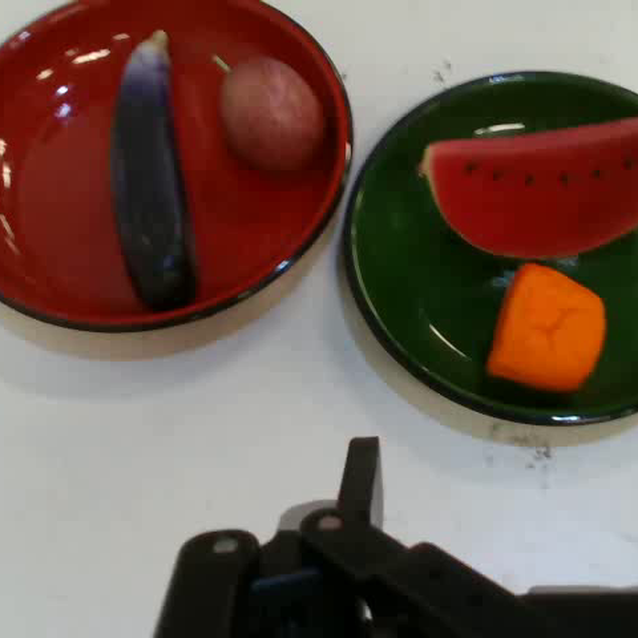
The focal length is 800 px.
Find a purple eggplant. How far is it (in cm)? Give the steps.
Position in the image: (149, 200)
Endpoints: (110, 176), (179, 168)
Apparent size = √((179 - 110)² + (176 - 168)²) = 69 px
Physical size ≈ 3.7 cm
Distance = focal length × physical size / apparent size = 800 × 3.7 / 69 = 42.9 cm
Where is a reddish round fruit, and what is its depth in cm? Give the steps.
Position in the image: (271, 114)
Endpoints: (274, 60), (274, 172)
Apparent size = 172 - 60 = 112 px
Physical size ≈ 6.3 cm
Distance = focal length × physical size / apparent size = 800 × 6.3 / 112 = 45.0 cm
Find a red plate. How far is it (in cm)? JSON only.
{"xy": [36, 200], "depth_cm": 49.3}
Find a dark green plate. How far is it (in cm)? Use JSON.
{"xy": [410, 279], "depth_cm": 46.0}
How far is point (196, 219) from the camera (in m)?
0.486
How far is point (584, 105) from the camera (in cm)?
49.6
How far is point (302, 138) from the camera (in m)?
0.461
